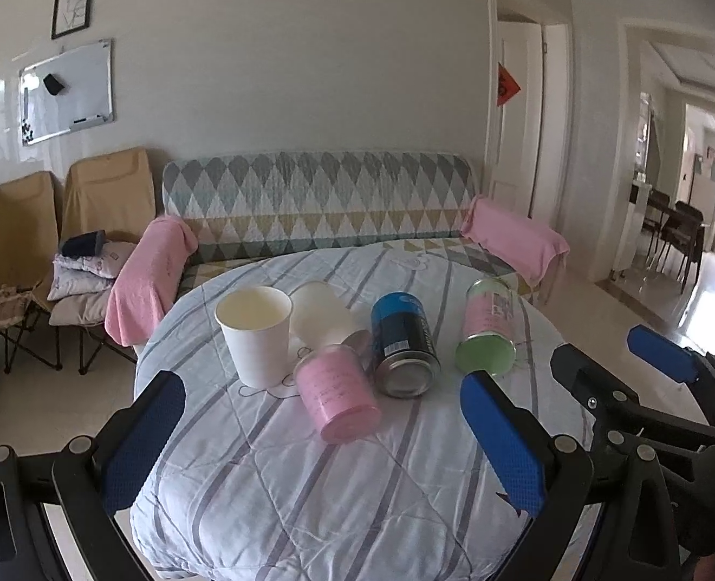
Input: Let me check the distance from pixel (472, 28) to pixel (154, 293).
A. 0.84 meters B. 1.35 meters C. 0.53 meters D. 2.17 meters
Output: D
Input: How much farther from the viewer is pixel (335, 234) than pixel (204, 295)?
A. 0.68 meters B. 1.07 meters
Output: B
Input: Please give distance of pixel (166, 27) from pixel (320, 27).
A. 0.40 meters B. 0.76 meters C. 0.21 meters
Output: B
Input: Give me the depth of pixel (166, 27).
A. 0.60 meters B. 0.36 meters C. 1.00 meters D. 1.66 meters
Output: C
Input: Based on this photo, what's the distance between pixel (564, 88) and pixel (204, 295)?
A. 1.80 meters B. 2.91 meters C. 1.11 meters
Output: B
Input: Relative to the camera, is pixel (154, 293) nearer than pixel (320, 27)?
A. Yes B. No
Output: A
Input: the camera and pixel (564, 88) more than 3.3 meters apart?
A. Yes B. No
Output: B
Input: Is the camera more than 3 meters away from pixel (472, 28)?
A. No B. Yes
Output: A
